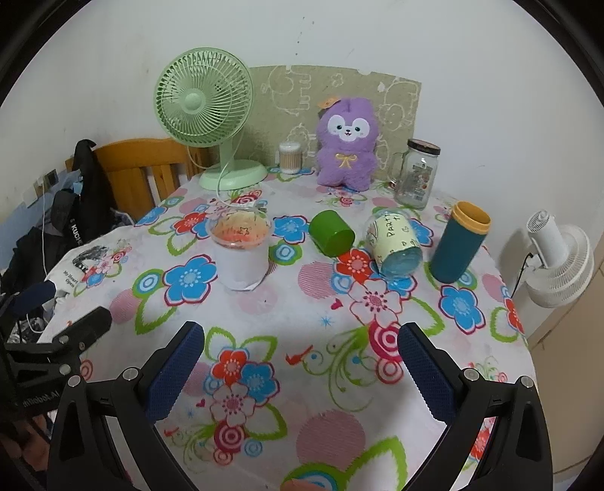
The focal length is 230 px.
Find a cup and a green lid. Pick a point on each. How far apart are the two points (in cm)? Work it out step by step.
Cup: pixel (466, 229), depth ≈ 22.5 cm
Green lid: pixel (330, 232), depth ≈ 29.4 cm
Difference in the image plane ≈ 16.1 cm
Depth difference = 29.4 − 22.5 = 6.9 cm
Straight-line distance = √(difference in the image plane² + depth difference²) = √(16.1² + 6.9²) = 17.5 cm
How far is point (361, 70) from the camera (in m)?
0.394
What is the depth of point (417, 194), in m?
0.418
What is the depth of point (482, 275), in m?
0.297
